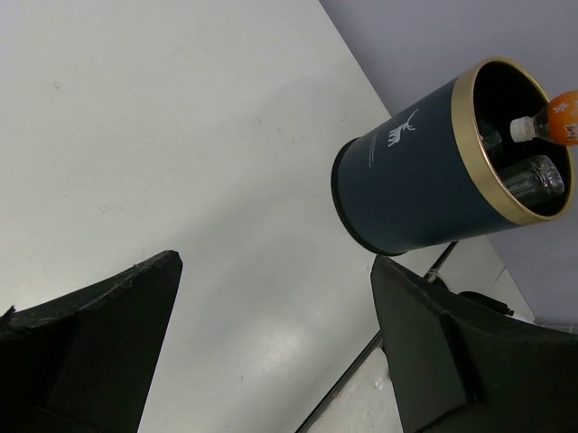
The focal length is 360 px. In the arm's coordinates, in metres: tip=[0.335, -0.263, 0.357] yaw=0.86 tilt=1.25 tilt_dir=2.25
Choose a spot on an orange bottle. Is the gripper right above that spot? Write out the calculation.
Orange bottle: pixel (553, 116)
Where the gripper would land: (152, 309)
Error right in the picture ≈ 0.371 m
Error up in the picture ≈ 0.215 m
Picture right, in the arm's axes = (cos(yaw), sin(yaw)) = (cos(0.86), sin(0.86)) = (0.652, 0.758)
Picture up, in the arm's axes = (-sin(yaw), cos(yaw)) = (-0.758, 0.652)
Move = error right * picture right + error up * picture up = 0.371 * (0.652, 0.758) + 0.215 * (-0.758, 0.652) = (0.079, 0.421) m
New position = tip + move = (0.335, -0.263) + (0.079, 0.421) = (0.414, 0.158) m
Length of the move = sqrt(0.079^2 + 0.421^2) = 0.428 m
Lined up (within 0.02 m)? 0.428 >= 0.02, so no
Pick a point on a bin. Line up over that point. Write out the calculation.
Bin: pixel (406, 172)
Where the gripper would land: (152, 309)
Error right in the picture ≈ 0.278 m
Error up in the picture ≈ 0.181 m
Picture right, in the arm's axes = (cos(yaw), sin(yaw)) = (cos(0.86), sin(0.86)) = (0.652, 0.758)
Picture up, in the arm's axes = (-sin(yaw), cos(yaw)) = (-0.758, 0.652)
Move = error right * picture right + error up * picture up = 0.278 * (0.652, 0.758) + 0.181 * (-0.758, 0.652) = (0.044, 0.329) m
New position = tip + move = (0.335, -0.263) + (0.044, 0.329) = (0.379, 0.066) m
Length of the move = sqrt(0.044^2 + 0.329^2) = 0.332 m
Lined up to begin with (within 0.02 m)? 0.332 >= 0.02, so no
